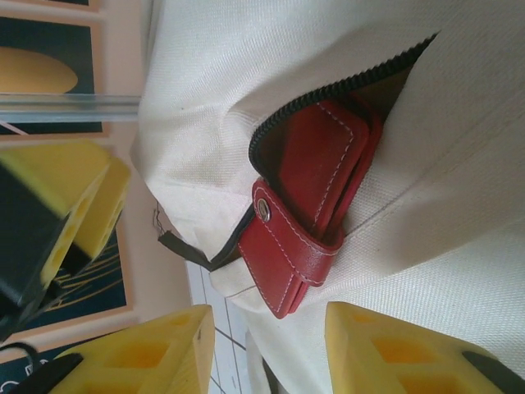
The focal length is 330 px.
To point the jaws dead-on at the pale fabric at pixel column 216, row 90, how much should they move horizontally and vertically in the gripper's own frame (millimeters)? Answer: You'd move 22 millimeters to the left and 53 millimeters up.
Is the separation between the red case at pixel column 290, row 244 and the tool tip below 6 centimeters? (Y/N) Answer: Y.
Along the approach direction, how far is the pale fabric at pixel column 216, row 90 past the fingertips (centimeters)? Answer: The pale fabric at pixel column 216, row 90: 7.3 centimeters.
